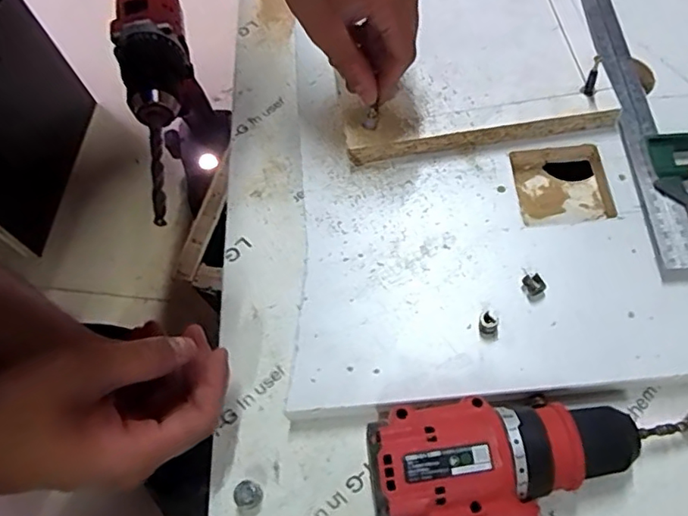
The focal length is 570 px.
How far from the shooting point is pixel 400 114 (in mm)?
417

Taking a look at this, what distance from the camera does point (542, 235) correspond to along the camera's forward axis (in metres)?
0.377

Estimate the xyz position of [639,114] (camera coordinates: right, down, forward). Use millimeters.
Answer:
(220, -107, 400)

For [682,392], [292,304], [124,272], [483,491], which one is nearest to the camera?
[483,491]

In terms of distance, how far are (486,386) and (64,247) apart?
1.830 ft

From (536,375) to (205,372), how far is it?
0.642 feet

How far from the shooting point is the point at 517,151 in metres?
0.415

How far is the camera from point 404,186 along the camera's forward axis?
1.347 feet

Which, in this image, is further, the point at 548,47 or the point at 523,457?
the point at 548,47

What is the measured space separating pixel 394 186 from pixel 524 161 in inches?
4.06

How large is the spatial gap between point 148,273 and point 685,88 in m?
0.575

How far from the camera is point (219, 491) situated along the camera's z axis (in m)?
0.348

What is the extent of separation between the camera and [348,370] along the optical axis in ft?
1.155

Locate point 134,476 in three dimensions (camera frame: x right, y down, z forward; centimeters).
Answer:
(-10.4, 11.0, 30.1)

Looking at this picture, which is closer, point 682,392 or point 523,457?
point 523,457

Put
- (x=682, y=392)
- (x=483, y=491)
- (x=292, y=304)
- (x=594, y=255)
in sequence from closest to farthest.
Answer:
(x=483, y=491)
(x=682, y=392)
(x=594, y=255)
(x=292, y=304)

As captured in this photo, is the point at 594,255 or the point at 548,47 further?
the point at 548,47

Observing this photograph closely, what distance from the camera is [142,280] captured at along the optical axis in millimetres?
678

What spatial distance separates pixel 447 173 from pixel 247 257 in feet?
0.519

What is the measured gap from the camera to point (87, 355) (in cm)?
30.8

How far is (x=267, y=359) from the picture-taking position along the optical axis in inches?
15.11

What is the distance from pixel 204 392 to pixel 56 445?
73 millimetres

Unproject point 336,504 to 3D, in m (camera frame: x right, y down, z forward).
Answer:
(-0.004, 0.144, 0.335)
